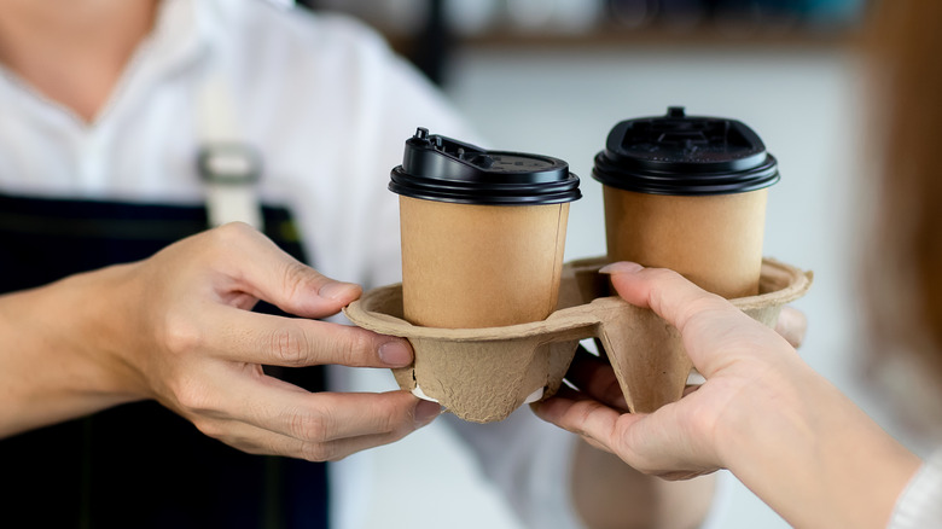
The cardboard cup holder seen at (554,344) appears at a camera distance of 64.4 centimetres.
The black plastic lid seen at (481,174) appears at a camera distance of 58.8 centimetres.
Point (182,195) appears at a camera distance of 94.6 centimetres.
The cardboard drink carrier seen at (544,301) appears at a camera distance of 62.6 centimetres.
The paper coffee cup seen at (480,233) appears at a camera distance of 60.1 centimetres.
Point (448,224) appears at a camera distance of 60.3 centimetres.
